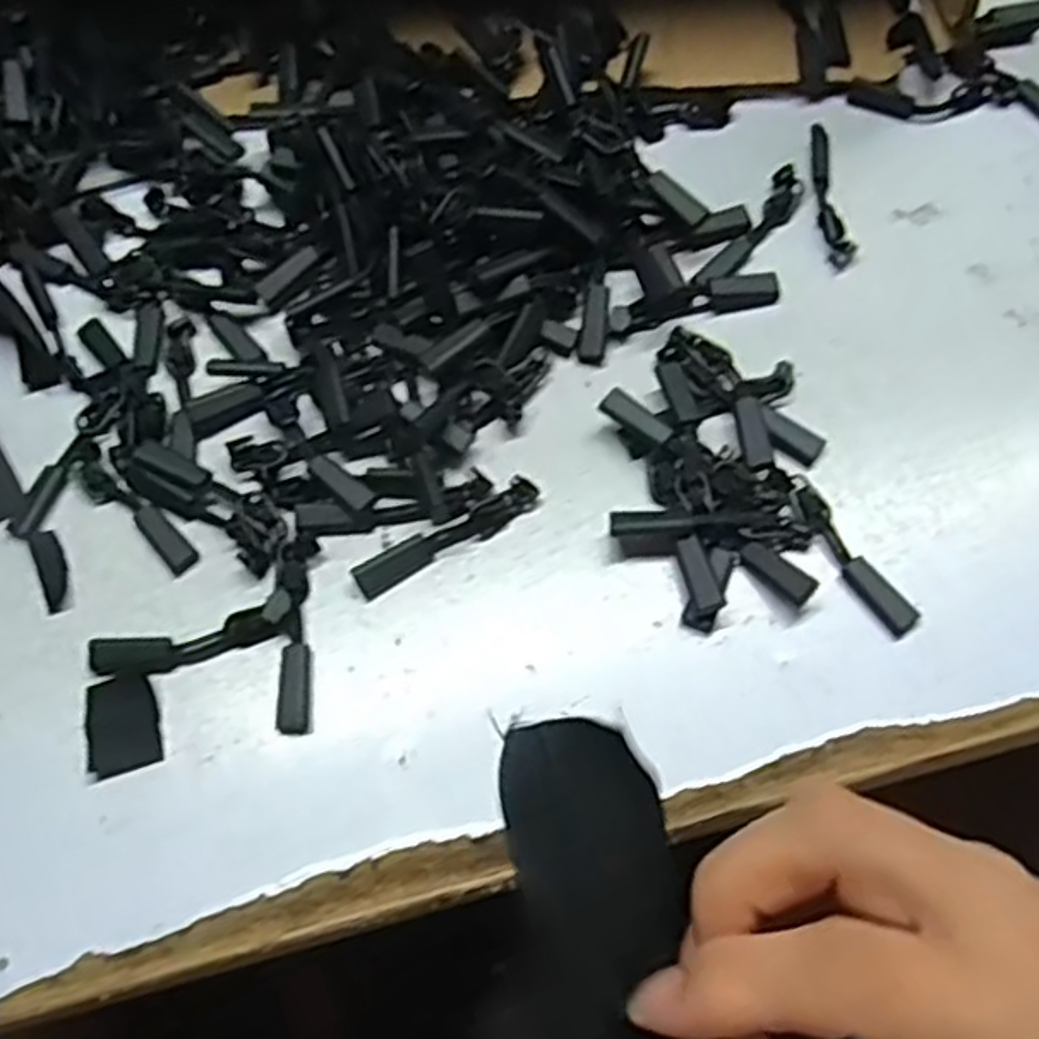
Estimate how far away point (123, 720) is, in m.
0.27
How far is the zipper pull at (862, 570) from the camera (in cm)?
28.4
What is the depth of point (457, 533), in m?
0.29
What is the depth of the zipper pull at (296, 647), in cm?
27.9
